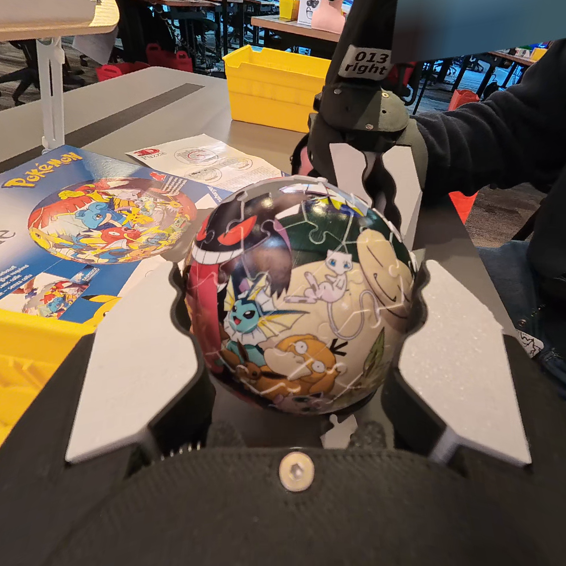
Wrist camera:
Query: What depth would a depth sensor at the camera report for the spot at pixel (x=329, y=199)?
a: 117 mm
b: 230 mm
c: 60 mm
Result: a
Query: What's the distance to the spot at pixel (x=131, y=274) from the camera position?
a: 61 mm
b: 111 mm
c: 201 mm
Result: c
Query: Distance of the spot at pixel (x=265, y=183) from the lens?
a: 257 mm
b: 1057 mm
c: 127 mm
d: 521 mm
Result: c
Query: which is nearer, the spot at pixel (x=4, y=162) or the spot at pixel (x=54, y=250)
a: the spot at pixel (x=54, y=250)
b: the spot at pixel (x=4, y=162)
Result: a
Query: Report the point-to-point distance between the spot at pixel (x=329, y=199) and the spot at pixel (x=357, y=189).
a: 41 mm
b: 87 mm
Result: b
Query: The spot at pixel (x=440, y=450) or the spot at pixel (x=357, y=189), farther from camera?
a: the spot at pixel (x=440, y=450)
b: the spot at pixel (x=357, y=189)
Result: b
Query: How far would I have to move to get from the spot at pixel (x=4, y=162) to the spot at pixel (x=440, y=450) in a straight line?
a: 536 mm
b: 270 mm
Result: a
